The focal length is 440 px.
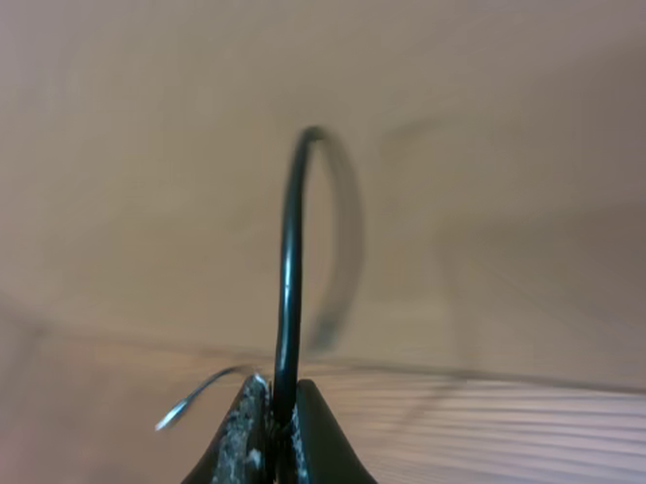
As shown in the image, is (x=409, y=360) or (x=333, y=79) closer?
(x=333, y=79)

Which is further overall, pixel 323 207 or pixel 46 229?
pixel 46 229

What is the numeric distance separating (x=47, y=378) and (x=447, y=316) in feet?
2.472

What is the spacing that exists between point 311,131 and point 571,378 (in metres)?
0.288

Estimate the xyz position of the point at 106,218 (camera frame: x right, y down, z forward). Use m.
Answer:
(-0.180, -0.020, 0.349)

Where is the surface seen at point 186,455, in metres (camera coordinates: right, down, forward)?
(-0.161, 0.250, 0.500)

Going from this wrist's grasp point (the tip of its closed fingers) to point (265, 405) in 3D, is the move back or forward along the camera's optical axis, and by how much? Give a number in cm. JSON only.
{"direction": "back", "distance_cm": 1.9}

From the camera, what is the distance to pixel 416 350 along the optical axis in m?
0.388

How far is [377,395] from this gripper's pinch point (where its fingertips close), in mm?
361

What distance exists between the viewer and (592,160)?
0.188 meters

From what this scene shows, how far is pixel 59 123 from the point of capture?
260 millimetres

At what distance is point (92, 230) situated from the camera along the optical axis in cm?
37.6

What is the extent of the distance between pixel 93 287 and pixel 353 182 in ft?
1.370

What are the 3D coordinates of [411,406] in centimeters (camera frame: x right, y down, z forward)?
(8.0, 15.2, 40.9)

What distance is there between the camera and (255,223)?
29.5cm

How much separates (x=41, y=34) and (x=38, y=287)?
502mm

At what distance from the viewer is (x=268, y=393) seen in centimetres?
8.1

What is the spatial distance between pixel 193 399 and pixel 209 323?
0.126 m

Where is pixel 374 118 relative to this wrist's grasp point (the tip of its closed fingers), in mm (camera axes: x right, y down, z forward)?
(30, -90, 104)

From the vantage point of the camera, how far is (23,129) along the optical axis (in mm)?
277

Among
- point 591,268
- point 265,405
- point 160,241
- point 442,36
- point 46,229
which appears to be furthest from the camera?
point 46,229

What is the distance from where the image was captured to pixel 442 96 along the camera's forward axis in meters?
0.180

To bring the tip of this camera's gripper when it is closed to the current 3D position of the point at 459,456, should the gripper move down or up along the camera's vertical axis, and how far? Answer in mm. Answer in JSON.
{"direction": "down", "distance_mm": 141}

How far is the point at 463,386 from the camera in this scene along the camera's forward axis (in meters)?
0.397

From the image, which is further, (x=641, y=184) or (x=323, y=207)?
(x=323, y=207)

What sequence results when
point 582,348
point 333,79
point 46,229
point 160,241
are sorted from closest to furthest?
point 333,79 → point 582,348 → point 160,241 → point 46,229

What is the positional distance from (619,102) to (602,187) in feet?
0.144
